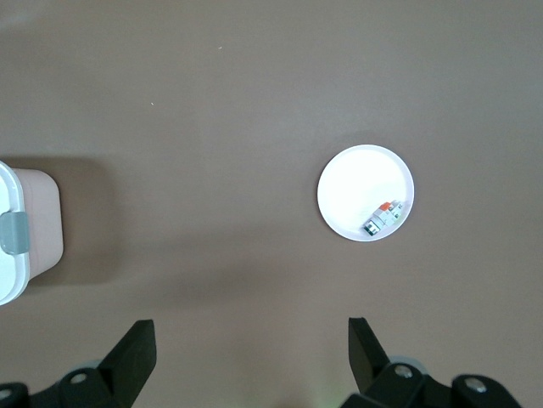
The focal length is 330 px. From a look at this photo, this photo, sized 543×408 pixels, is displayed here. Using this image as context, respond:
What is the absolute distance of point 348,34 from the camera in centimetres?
60.7

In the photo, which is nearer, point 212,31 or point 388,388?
point 388,388

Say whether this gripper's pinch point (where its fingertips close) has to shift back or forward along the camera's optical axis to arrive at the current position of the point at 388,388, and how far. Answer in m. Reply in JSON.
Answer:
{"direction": "back", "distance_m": 0.067}

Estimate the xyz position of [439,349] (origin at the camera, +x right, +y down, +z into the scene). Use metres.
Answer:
(0.344, 0.298, 0.673)

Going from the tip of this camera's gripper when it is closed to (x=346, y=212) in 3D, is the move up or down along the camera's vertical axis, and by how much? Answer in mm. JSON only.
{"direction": "up", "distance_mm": 47}

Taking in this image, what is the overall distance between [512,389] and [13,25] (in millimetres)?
1220

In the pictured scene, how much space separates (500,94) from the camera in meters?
0.62

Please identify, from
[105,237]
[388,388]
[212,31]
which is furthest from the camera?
[105,237]

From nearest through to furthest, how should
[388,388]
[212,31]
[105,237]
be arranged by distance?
1. [388,388]
2. [212,31]
3. [105,237]

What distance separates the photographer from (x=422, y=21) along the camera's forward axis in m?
0.60

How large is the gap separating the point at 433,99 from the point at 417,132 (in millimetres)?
67

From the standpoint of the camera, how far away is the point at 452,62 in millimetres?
611

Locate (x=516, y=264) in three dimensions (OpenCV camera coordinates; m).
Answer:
(0.488, 0.119, 0.653)

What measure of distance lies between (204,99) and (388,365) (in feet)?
1.95

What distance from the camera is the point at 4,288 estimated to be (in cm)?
50.1

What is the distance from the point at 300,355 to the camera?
2.213 feet

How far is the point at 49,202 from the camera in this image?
0.59 metres

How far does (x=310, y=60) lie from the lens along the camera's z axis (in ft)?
2.01

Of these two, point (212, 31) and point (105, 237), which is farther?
point (105, 237)

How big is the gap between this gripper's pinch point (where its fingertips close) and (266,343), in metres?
0.56

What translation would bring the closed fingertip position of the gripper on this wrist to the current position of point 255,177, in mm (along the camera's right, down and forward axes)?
(-23, -114, 473)

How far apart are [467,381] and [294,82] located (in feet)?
1.94

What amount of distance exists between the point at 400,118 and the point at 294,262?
344 millimetres

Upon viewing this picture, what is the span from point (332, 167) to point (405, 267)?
0.25 meters

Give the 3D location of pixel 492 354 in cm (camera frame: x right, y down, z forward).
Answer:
(45.4, 30.8, 67.4)

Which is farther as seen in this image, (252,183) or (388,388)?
(252,183)

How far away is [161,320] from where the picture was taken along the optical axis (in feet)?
2.19
